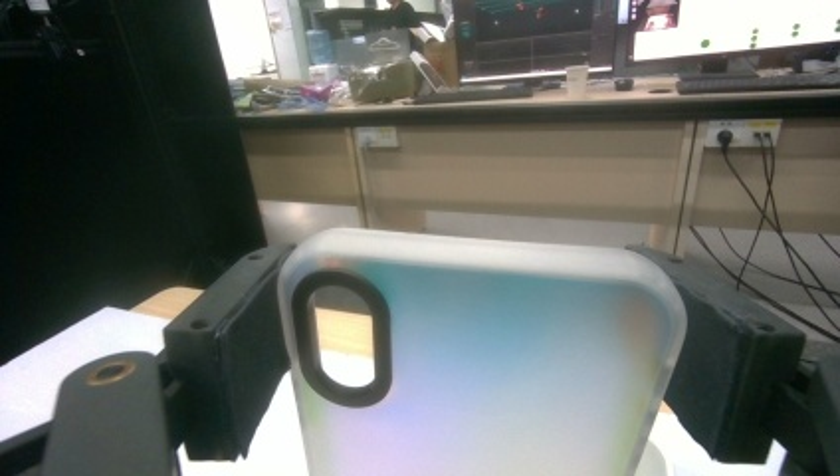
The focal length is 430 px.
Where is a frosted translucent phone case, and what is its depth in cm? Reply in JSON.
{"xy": [529, 340], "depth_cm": 7.7}
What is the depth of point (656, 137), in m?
1.34
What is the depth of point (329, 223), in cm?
261.4
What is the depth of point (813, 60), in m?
1.40
